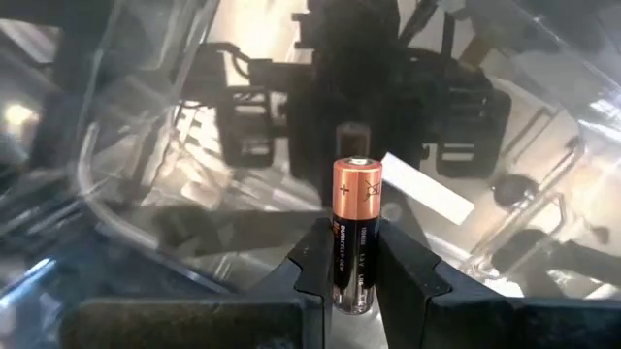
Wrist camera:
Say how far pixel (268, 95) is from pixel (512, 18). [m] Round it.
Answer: approx. 0.08m
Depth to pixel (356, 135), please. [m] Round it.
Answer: approx. 0.11m
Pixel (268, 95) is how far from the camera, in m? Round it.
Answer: approx. 0.11m
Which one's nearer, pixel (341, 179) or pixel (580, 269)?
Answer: pixel (341, 179)
